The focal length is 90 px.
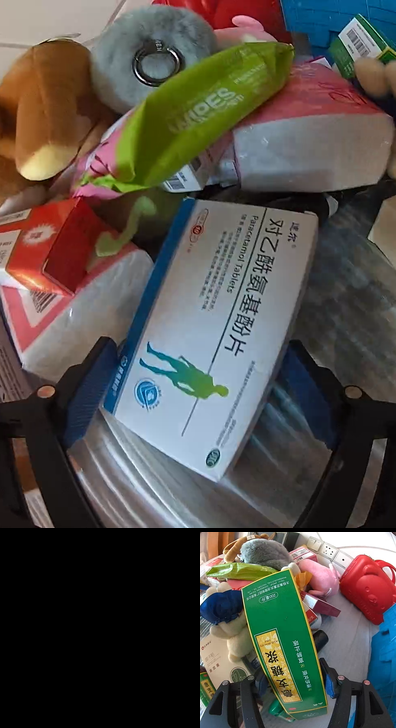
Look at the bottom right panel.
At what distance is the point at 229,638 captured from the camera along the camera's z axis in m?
0.095

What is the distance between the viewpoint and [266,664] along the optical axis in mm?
81

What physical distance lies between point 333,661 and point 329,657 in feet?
0.042

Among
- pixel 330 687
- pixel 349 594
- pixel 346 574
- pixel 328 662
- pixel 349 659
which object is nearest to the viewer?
pixel 330 687

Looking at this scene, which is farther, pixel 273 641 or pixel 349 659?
pixel 349 659

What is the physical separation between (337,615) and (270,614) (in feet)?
0.755

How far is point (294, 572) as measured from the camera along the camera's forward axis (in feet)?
0.485

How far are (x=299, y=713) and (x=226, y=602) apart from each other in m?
0.157

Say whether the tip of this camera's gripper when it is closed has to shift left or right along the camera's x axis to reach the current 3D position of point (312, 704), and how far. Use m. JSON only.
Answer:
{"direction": "right", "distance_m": 0.019}

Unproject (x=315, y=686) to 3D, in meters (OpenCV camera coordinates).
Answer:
(0.018, 0.057, 0.081)

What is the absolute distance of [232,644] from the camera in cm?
9.6

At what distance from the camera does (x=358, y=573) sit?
24.5 centimetres

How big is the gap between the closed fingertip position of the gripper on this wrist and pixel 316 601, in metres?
0.099

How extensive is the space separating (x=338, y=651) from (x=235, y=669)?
22.9 centimetres

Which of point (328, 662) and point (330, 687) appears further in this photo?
point (328, 662)

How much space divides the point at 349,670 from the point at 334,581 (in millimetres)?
224

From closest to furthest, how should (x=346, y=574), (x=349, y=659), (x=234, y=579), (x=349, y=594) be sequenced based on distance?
(x=234, y=579) → (x=349, y=659) → (x=346, y=574) → (x=349, y=594)

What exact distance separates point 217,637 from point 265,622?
4.49 inches

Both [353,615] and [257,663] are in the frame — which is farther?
[353,615]

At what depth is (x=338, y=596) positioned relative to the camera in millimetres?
347

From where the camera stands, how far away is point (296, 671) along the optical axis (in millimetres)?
81

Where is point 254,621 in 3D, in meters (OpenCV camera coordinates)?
(-0.039, -0.008, 0.079)

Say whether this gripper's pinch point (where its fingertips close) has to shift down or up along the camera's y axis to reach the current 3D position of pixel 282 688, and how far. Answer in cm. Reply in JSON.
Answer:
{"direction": "down", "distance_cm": 1.8}

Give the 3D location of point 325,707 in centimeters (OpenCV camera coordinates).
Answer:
(3.5, 9.7, 8.2)

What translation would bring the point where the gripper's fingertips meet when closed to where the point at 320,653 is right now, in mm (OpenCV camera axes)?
(52, 10, 74)

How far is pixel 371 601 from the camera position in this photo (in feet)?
0.895

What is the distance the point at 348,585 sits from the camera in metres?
0.304
